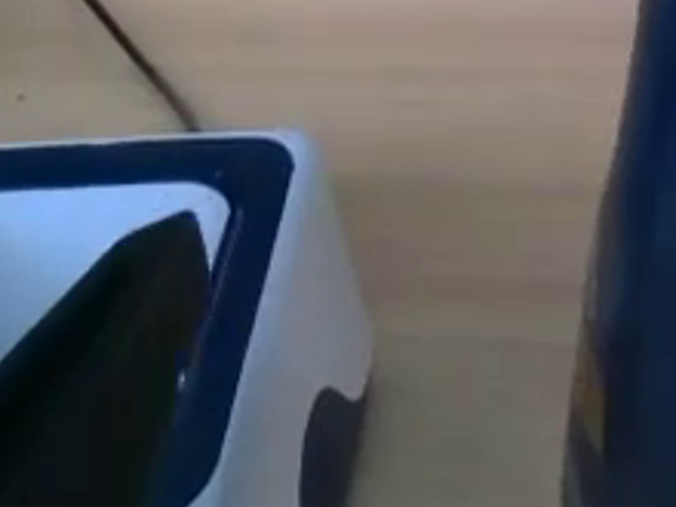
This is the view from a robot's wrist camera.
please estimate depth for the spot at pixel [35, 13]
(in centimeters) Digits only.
49.4
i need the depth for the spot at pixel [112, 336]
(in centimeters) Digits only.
10.3
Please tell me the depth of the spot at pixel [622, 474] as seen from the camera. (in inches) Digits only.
5.3
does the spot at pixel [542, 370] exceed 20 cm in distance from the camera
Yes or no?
yes
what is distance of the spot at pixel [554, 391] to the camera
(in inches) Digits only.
10.2
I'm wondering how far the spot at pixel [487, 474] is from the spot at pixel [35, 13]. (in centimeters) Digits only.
34.7
